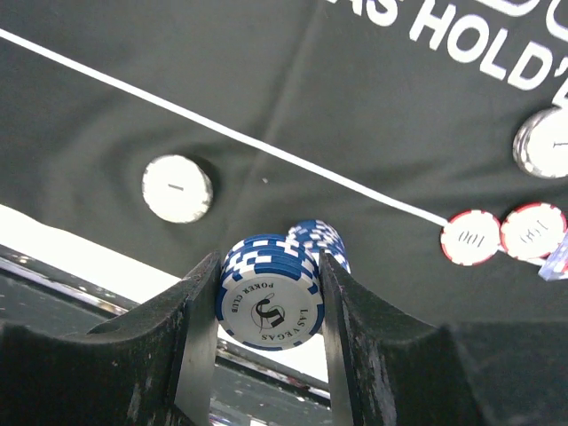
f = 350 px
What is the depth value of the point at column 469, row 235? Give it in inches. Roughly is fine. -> 9 in
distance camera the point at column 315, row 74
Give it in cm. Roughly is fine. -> 21 cm
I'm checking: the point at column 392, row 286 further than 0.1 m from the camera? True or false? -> True
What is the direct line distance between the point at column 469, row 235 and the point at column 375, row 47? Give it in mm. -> 138 mm
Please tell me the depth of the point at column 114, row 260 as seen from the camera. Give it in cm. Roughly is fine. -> 27 cm
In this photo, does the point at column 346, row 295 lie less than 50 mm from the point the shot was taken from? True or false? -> False
